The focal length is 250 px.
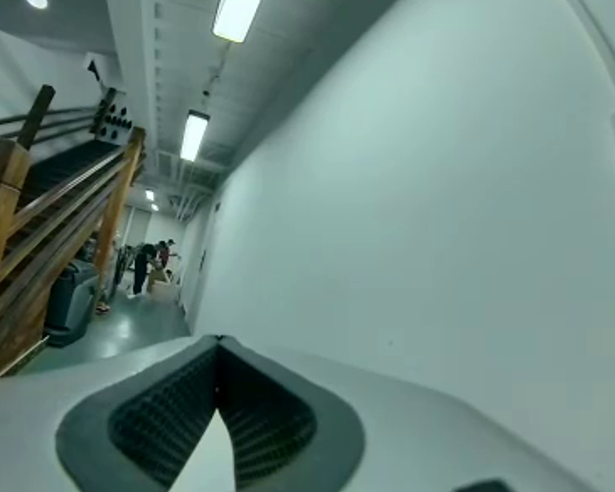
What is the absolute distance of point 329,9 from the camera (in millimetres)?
1157

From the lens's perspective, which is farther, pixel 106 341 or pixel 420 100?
pixel 106 341

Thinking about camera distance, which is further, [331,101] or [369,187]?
[331,101]

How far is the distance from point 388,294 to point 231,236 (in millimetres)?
1863

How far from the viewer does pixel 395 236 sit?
717 millimetres

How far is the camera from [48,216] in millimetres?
1049

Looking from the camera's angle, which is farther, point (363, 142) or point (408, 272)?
point (363, 142)

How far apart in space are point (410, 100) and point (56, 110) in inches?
156.85

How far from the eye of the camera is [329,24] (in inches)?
49.86

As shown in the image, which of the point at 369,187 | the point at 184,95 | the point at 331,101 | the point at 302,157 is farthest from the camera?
the point at 184,95

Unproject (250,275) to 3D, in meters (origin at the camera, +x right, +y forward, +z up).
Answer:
(-0.361, 1.626, -0.196)

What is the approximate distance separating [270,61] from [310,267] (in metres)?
1.547

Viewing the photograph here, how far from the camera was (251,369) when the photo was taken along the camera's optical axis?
0.288ft

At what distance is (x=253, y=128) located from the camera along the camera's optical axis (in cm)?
254.8

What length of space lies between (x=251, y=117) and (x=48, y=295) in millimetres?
2475

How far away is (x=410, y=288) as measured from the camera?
0.641 meters

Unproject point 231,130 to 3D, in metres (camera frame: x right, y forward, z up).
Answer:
(-0.812, 2.639, 1.332)

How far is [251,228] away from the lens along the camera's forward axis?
182.9cm

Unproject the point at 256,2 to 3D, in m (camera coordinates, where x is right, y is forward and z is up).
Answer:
(-0.136, 0.834, 1.077)

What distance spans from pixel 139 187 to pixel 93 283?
85.08 inches

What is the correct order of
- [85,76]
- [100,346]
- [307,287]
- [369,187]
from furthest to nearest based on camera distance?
[85,76] → [100,346] → [307,287] → [369,187]

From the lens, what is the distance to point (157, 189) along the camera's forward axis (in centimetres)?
335.7
